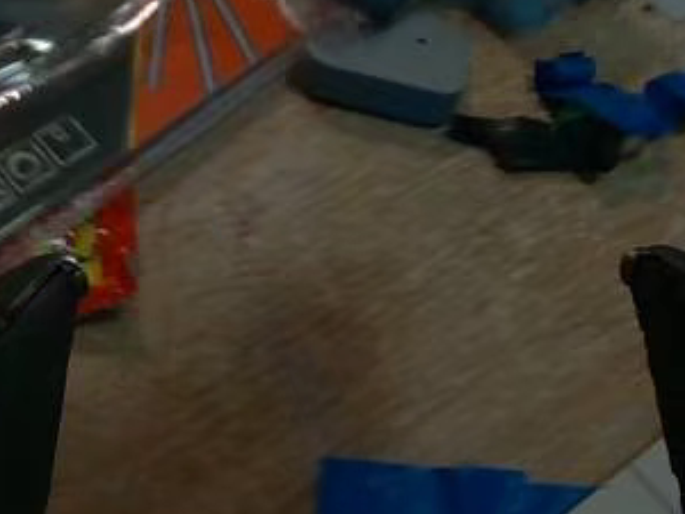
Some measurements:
How far away from the viewer does the surface at x=576, y=122 sit? Give it in cm.
27.7

How far apart are the surface at x=284, y=501 and the surface at x=576, y=122 in real space, point to point? Give it in cm.
14.2

Depth estimate for the surface at x=517, y=186, please. Give it in cm.
26.6

In terms of distance from the camera, by what margin does the surface at x=471, y=145 exceed the surface at x=30, y=327? Give it in cm.
18.0

does the surface at x=108, y=154 sit closer to the lens than the surface at x=62, y=277 does
no

